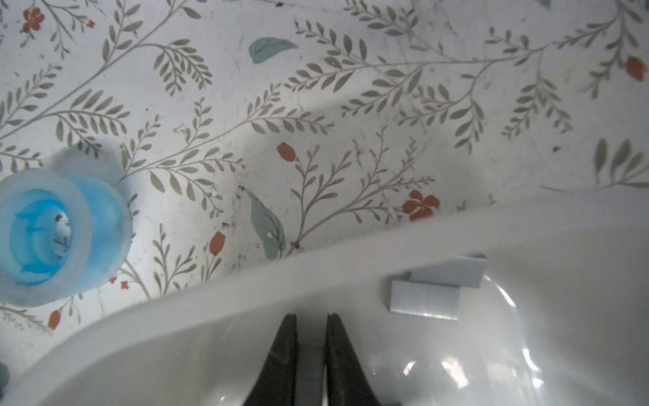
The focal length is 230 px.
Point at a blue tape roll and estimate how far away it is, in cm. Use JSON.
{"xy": [50, 265], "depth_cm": 9.9}
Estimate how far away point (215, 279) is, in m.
0.104
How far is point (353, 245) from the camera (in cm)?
10.0
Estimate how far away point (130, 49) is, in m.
0.114
